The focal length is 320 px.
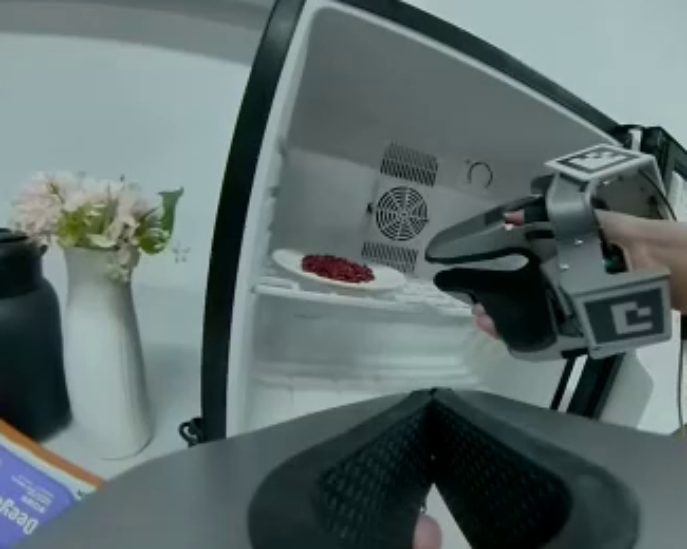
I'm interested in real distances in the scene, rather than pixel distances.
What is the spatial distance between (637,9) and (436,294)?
4.210 ft

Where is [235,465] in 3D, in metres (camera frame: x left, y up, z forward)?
(0.028, -0.047, 0.076)

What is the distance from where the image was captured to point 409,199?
455 mm

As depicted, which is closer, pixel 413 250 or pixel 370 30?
pixel 370 30

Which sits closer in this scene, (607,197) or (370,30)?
(607,197)

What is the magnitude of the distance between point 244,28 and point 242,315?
0.764m

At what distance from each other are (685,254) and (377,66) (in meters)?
0.300

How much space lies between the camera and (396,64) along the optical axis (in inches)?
10.10

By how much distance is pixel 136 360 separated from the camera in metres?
0.331

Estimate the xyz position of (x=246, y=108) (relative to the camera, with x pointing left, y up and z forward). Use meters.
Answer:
(0.073, 0.114, 0.211)

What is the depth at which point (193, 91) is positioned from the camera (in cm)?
68.8

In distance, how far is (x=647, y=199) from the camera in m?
0.166

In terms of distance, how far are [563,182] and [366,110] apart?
11.77 inches

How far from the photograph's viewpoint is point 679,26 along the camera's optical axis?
58.1 cm

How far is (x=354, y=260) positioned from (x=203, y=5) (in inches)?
29.69

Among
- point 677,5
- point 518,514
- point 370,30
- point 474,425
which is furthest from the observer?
point 677,5

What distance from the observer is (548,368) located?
13.99 inches

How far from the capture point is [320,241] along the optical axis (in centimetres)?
45.9

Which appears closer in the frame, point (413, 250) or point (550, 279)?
point (550, 279)

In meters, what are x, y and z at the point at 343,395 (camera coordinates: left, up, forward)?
(0.004, -0.165, 0.432)

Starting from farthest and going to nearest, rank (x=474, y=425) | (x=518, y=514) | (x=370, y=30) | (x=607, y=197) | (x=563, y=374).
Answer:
(x=563, y=374) > (x=370, y=30) > (x=607, y=197) > (x=474, y=425) > (x=518, y=514)

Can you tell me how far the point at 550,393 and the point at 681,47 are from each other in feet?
4.904

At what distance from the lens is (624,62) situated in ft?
2.038
